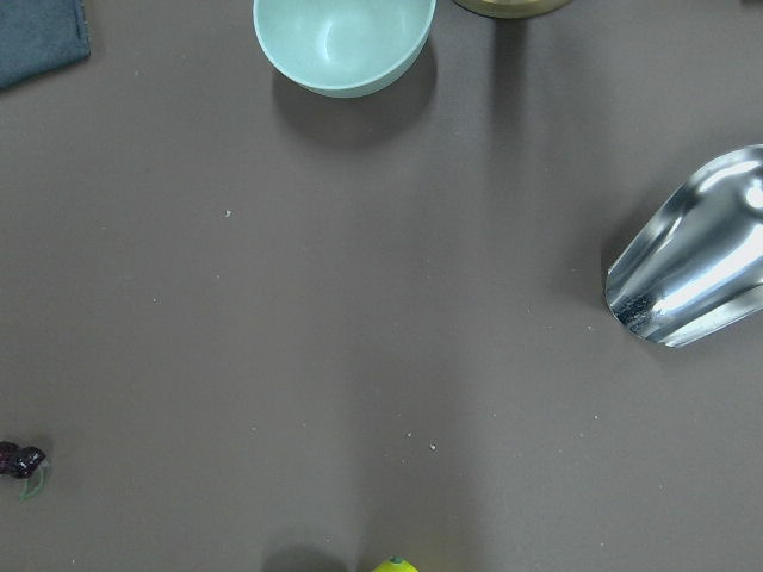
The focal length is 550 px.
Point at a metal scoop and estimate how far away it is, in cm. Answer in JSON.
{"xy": [690, 280], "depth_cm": 36.8}
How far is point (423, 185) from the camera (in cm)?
42.9
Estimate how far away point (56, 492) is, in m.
0.460
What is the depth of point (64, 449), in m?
0.462
